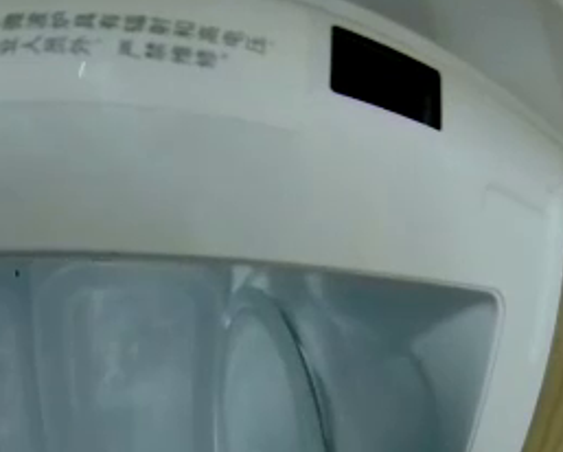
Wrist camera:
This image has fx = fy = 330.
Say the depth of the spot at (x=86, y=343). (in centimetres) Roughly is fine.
25 centimetres
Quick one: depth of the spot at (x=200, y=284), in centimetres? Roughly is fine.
29 centimetres
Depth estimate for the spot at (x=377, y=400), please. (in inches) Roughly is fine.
4 inches
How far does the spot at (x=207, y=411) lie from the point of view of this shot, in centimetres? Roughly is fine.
28 centimetres
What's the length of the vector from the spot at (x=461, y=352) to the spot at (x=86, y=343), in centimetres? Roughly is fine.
29 centimetres
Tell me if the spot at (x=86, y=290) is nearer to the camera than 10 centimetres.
no
